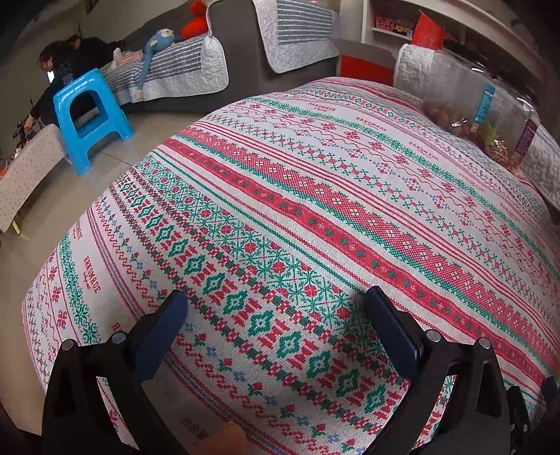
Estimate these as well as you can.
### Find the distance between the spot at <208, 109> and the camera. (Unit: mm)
Roughly 745 mm from the viewpoint.

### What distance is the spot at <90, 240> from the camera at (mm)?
Around 130 mm.

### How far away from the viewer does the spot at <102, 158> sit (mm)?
About 749 mm from the camera.

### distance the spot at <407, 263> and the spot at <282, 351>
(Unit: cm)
Roughly 8.9 cm in a straight line.

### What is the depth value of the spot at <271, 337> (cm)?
9.4 cm from the camera.

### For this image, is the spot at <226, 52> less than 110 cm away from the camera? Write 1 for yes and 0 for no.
1

